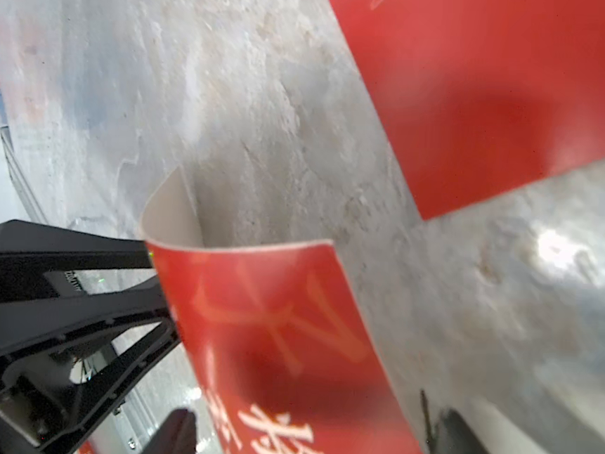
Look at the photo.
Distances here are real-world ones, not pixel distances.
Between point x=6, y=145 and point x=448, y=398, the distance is 68.1 cm.
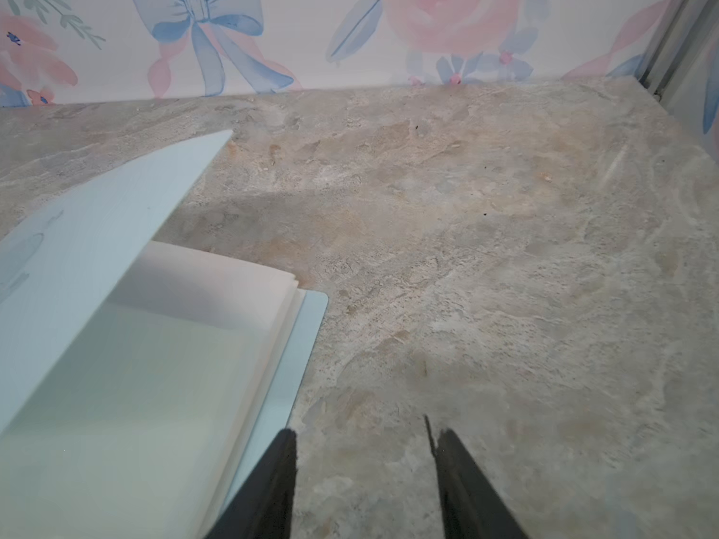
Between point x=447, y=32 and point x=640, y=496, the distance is 40.0 cm.
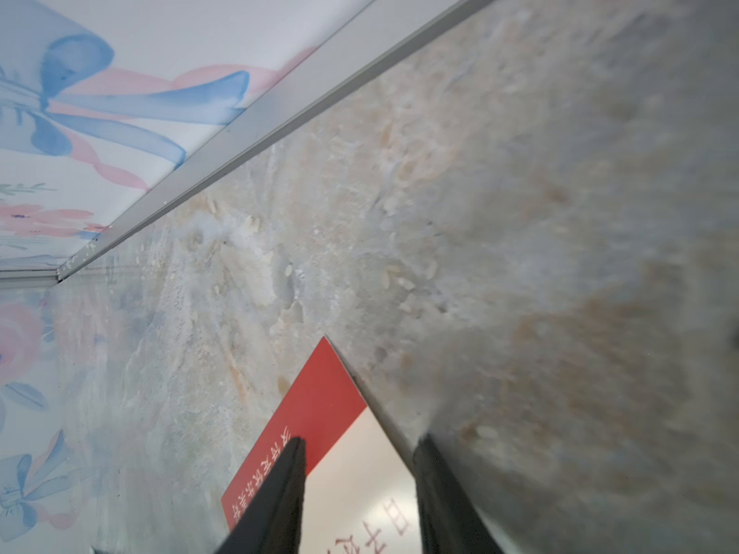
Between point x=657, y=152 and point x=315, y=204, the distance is 10.0 cm.
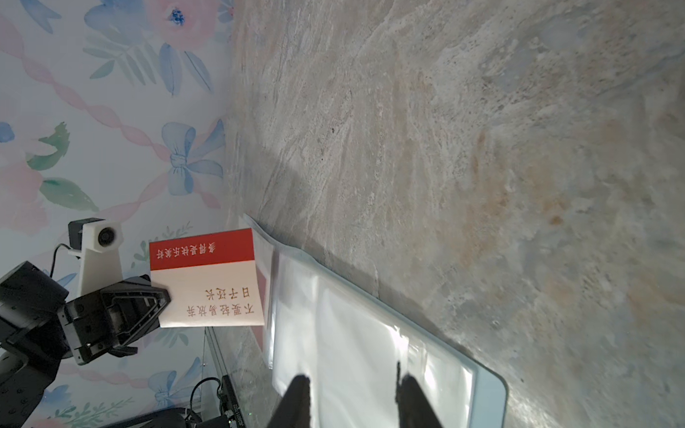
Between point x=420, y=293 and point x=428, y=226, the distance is 4.3 cm.
